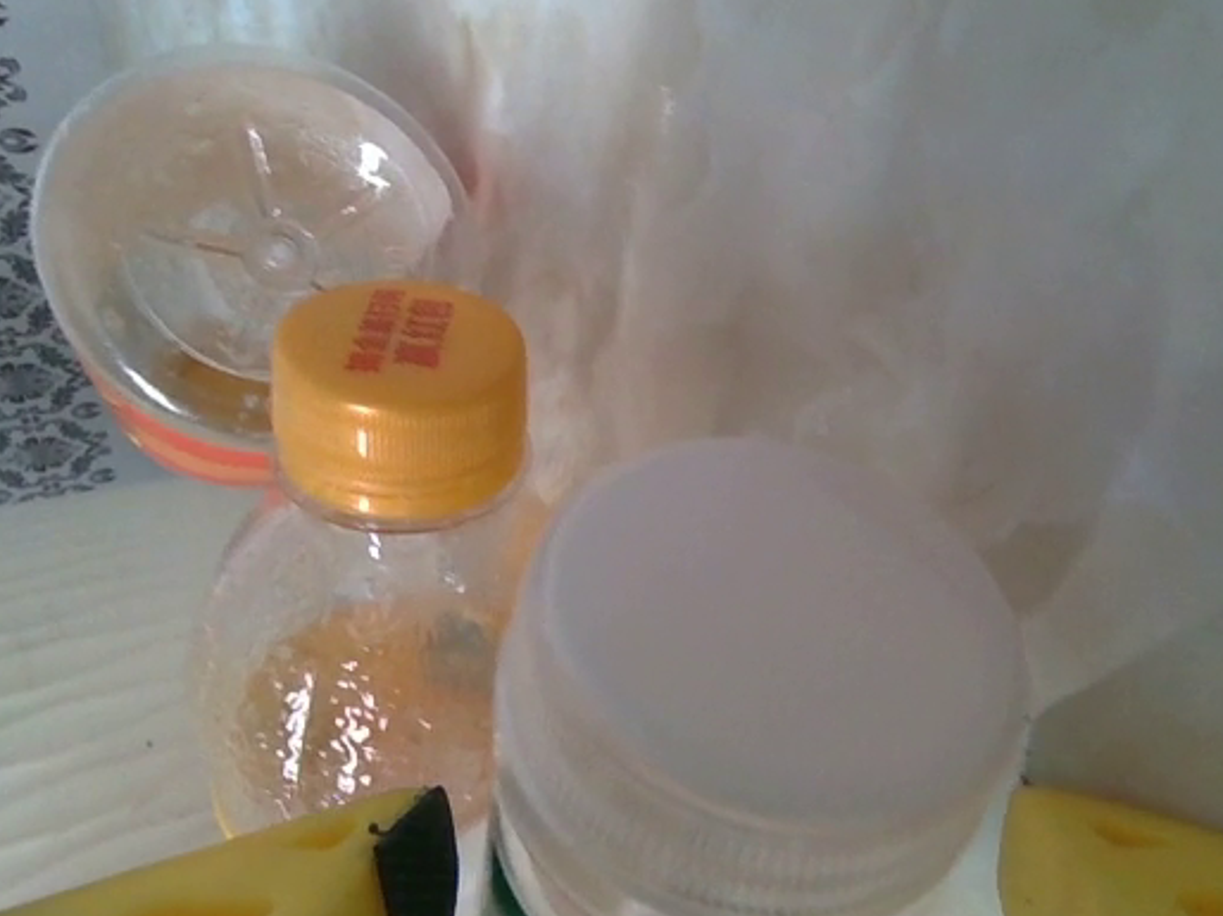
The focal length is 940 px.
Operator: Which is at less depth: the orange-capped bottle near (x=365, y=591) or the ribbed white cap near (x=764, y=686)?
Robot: Of the ribbed white cap near (x=764, y=686) and the orange-capped bottle near (x=365, y=591), the one nearer the lens is the ribbed white cap.
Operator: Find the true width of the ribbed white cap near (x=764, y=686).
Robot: The ribbed white cap near (x=764, y=686) is roughly 1.4 inches across.
